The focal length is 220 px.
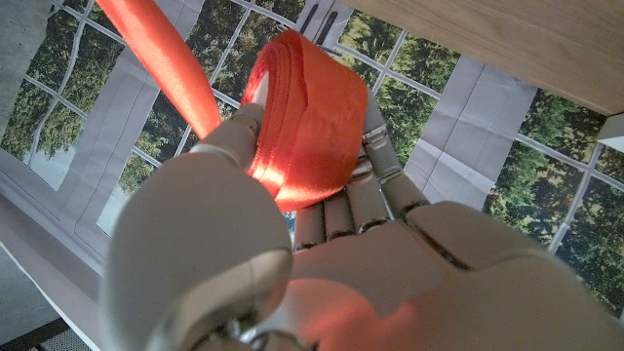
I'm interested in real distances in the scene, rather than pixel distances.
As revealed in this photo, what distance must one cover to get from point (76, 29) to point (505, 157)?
1.023m

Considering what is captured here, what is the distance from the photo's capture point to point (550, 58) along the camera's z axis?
1.126 feet

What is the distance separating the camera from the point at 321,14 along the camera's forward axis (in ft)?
1.524

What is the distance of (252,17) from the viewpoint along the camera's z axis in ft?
1.606

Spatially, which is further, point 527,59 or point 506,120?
point 506,120

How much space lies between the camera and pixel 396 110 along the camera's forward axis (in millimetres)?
431

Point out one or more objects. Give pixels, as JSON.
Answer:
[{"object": "ribbon", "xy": [312, 116]}]

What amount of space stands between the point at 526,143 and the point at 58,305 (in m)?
1.077

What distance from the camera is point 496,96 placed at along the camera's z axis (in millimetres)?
414

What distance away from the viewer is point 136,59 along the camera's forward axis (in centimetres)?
53.6

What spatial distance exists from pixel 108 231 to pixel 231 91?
42.8cm

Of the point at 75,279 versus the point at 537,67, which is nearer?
the point at 537,67

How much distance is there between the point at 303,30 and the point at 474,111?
1.231 feet

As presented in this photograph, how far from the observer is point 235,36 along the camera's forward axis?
493 millimetres

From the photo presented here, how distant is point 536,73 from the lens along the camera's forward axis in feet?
1.236

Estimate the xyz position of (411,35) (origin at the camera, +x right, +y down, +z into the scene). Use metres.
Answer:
(0.212, -0.271, 0.439)

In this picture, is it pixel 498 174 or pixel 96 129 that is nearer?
pixel 498 174

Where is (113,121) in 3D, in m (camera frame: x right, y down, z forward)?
(-0.479, -0.136, 0.536)
